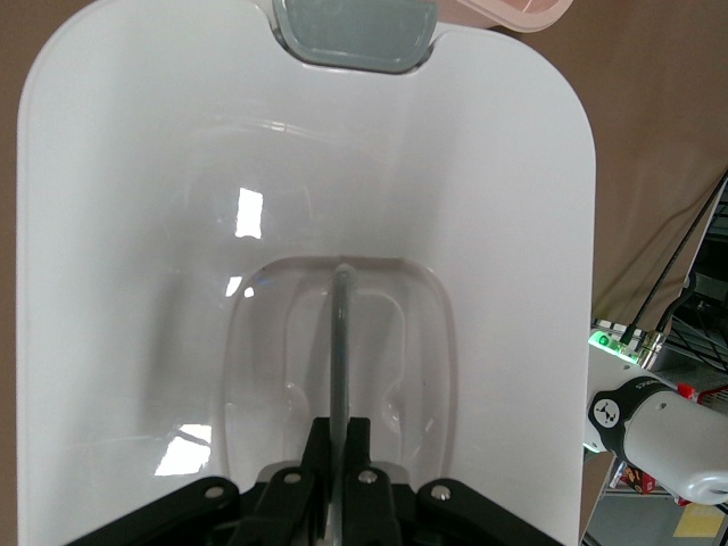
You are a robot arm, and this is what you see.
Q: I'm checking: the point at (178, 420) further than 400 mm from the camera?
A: No
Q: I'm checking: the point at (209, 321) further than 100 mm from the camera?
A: Yes
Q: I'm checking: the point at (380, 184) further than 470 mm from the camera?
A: No
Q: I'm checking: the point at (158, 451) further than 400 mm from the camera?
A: No
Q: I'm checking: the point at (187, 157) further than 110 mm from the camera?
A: Yes
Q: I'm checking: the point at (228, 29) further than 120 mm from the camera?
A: Yes
